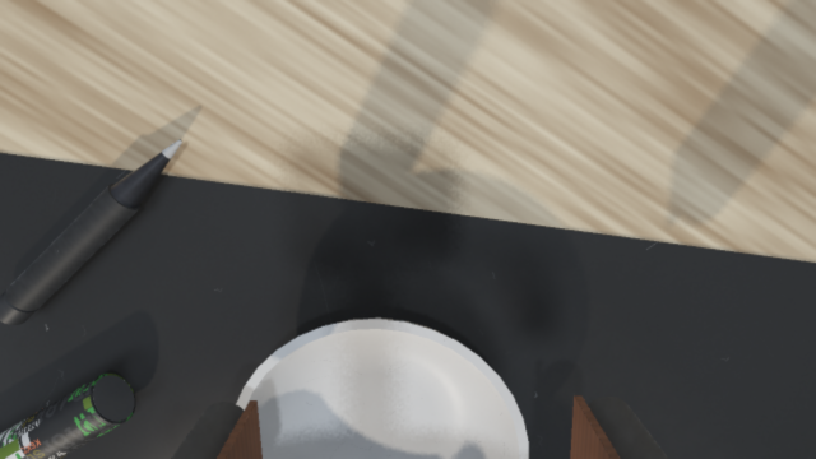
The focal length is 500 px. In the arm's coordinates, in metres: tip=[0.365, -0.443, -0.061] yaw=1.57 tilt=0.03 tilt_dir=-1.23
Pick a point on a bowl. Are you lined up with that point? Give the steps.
Bowl: at (383, 397)
Where the gripper would land: (418, 367)
Error right in the image ≈ -0.012 m
Error up in the image ≈ -0.011 m
Image right, in the arm's axes = (cos(yaw), sin(yaw)) = (cos(1.57), sin(1.57)) = (0.001, 1.000)
Image up, in the arm's axes = (-sin(yaw), cos(yaw)) = (-1.000, 0.001)
Move = error right × image right + error up × image up = -0.012 × (0.001, 1.000) + (-0.011) × (-1.000, 0.001) = (0.011, -0.012) m
New position = tip + move = (0.365, -0.443) + (0.011, -0.012) = (0.376, -0.455) m
Distance to move = √(0.011² + (-0.012)²) = 0.016 m
Lined up (within 0.02 m)? 0.016 < 0.02, so yes
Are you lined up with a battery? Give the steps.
Battery: at (72, 421)
Where the gripper would land: (418, 367)
Error right in the image ≈ -0.113 m
Error up in the image ≈ -0.012 m
Image right, in the arm's axes = (cos(yaw), sin(yaw)) = (cos(1.57), sin(1.57)) = (0.001, 1.000)
Image up, in the arm's axes = (-sin(yaw), cos(yaw)) = (-1.000, 0.001)
Move = error right × image right + error up × image up = -0.113 × (0.001, 1.000) + (-0.012) × (-1.000, 0.001) = (0.012, -0.113) m
New position = tip + move = (0.365, -0.443) + (0.012, -0.113) = (0.377, -0.556) m
Distance to move = √(0.012² + (-0.113)²) = 0.114 m
Lined up (within 0.02 m)? 0.114 ≥ 0.02, so no
